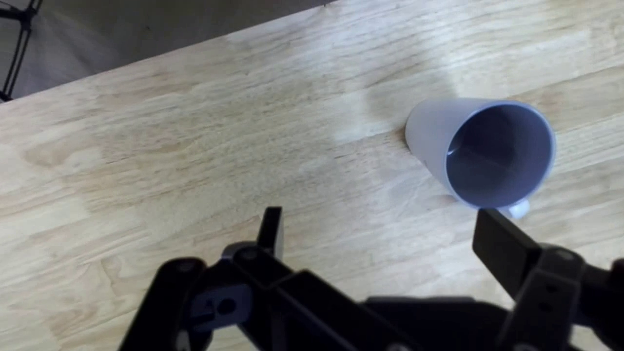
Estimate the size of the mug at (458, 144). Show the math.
Real span ~ 13.4 cm
Opposite edges: (405, 131), (550, 168)
Span in pixels = sqrt((550 - 405)**2 + (168 - 131)**2) = 150 px
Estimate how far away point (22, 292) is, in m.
0.423
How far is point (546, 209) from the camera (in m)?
0.419
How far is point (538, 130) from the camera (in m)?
0.268
